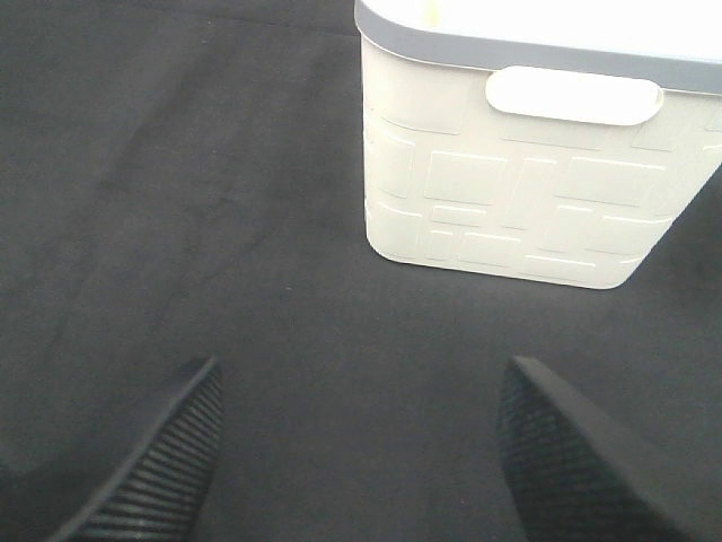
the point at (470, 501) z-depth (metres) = 0.348
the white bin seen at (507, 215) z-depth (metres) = 0.396
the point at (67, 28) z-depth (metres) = 0.662
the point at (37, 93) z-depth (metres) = 0.584
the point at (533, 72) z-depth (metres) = 0.303
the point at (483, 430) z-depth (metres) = 0.377
